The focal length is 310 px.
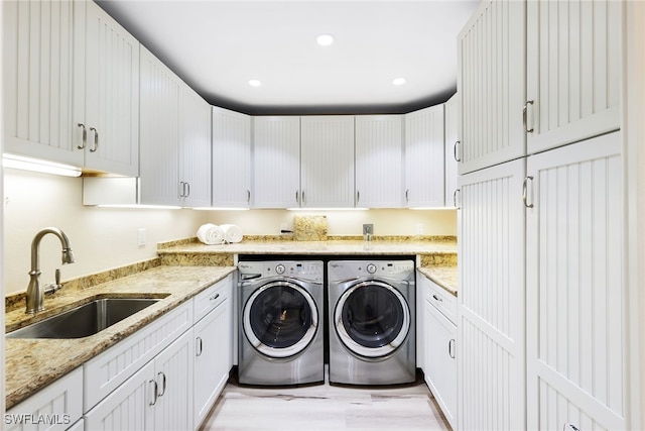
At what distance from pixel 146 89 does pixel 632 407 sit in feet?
7.85

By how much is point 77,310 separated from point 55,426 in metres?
0.80

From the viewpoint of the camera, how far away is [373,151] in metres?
3.07

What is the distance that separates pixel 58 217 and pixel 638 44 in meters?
2.26

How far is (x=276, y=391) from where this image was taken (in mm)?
2398

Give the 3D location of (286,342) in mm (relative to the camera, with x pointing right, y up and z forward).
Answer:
(-283, -1006, 2453)

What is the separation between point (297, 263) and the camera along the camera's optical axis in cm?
246

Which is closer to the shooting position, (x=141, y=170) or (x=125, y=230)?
(x=141, y=170)

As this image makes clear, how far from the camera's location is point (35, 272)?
51.8 inches

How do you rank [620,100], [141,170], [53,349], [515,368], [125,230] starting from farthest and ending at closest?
[125,230] → [141,170] → [515,368] → [53,349] → [620,100]

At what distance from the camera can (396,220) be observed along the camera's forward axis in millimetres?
3367

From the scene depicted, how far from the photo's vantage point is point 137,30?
188 cm

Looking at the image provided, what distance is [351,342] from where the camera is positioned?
2.45 metres

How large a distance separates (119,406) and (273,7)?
196 cm

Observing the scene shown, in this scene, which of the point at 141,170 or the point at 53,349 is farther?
the point at 141,170

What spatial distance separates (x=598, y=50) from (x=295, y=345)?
2373 millimetres

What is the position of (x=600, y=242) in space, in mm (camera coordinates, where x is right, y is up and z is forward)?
(711, -70, 793)

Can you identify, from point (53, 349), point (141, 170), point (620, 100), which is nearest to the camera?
point (620, 100)

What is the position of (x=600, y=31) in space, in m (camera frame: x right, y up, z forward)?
(0.69, 0.45, 0.77)

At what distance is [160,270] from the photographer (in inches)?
92.3

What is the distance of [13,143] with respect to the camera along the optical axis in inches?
41.3

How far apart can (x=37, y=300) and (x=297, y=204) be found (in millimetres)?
2067

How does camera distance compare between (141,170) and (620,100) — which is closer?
(620,100)
